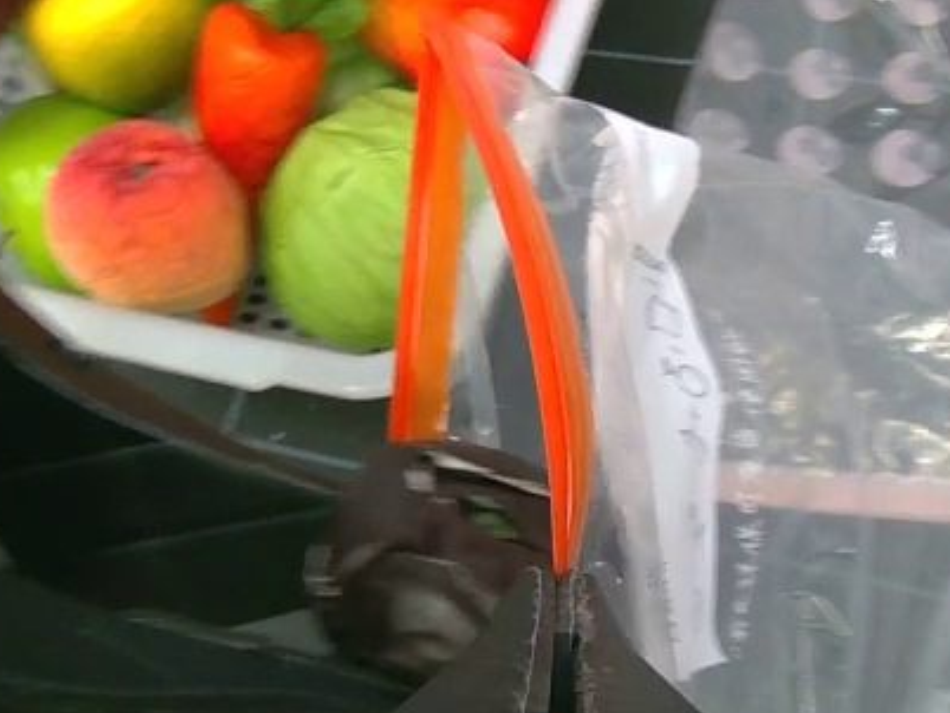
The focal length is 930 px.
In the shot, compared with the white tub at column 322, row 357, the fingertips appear lower.
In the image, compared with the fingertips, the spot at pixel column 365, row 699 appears lower.
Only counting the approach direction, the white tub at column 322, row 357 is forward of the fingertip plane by 133 mm.
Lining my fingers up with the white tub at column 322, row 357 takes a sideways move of 76 mm to the left.
